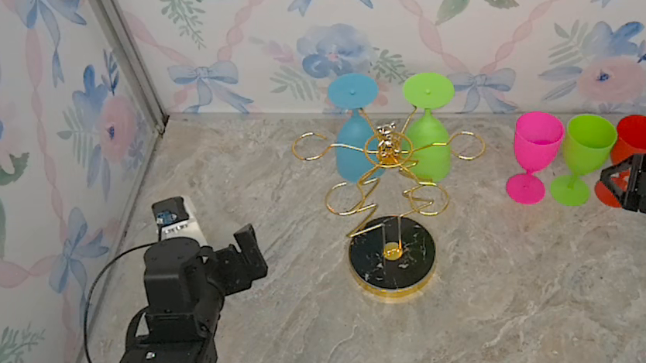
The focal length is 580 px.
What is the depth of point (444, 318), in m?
0.952
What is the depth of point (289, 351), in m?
0.912
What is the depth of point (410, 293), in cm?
97.0
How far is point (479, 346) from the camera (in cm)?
92.0
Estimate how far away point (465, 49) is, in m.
1.147
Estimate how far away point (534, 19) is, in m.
1.092
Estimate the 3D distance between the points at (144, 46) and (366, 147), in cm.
60.6
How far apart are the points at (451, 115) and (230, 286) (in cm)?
66.5
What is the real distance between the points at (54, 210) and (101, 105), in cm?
24.3
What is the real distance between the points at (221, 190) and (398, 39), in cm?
44.8
